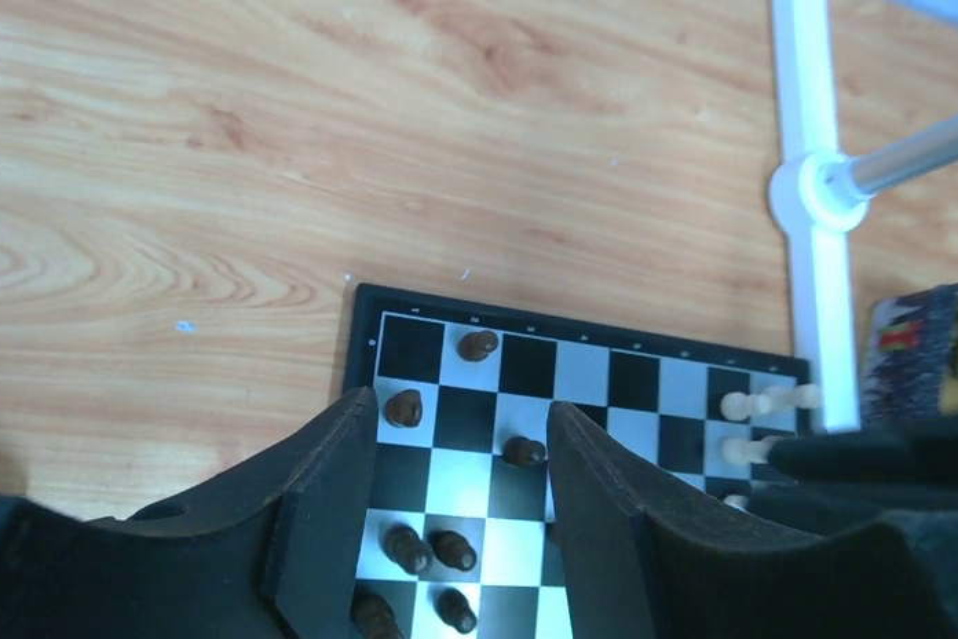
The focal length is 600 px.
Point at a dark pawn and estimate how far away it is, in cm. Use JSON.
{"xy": [454, 612], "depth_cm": 27.4}
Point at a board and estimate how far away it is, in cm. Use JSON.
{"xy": [644, 382], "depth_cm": 33.4}
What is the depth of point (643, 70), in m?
0.388
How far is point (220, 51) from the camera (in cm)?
31.2
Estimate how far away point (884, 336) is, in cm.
39.3
